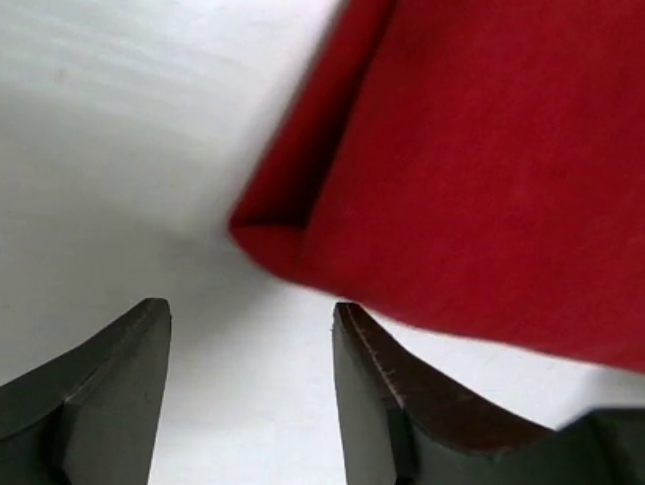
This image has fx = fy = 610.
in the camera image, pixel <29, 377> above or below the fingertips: below
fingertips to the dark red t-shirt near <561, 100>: 0.101 m
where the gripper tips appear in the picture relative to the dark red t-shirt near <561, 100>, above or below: below
